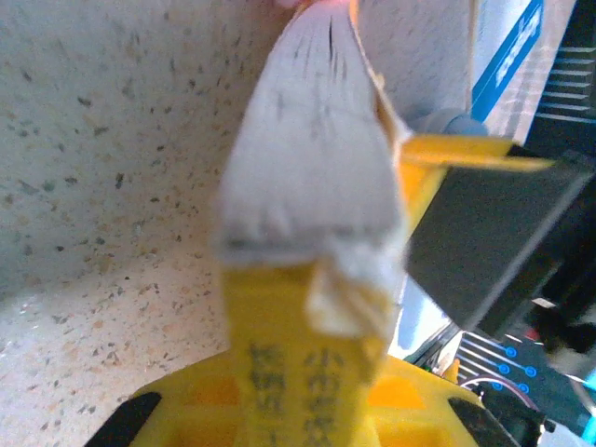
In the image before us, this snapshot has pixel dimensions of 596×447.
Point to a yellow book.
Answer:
(312, 159)

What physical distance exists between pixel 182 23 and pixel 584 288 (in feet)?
0.474

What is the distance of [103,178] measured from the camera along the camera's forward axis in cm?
9.7

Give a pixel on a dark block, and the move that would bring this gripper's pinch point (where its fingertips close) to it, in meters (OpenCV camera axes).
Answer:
(484, 243), offset (0.056, -0.028, 0.018)

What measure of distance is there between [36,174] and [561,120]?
0.765 meters

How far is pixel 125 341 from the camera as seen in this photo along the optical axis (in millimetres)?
117

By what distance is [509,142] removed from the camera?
0.537 feet

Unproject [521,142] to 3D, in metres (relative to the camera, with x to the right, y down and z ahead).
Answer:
(0.356, -0.129, 0.570)

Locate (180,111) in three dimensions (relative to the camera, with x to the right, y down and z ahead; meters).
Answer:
(-0.035, -0.033, 0.108)

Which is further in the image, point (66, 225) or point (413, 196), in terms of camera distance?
point (413, 196)

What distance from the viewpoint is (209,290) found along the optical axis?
0.461 ft

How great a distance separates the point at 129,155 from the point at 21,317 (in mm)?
50

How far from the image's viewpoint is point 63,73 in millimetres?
82

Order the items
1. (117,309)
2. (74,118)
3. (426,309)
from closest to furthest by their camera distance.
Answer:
1. (74,118)
2. (117,309)
3. (426,309)

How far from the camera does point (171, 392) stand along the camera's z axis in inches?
2.52

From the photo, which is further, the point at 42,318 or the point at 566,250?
the point at 566,250

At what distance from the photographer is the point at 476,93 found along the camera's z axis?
1.019 feet

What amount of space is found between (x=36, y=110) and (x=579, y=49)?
31.25 inches

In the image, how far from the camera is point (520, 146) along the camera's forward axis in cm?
16.1
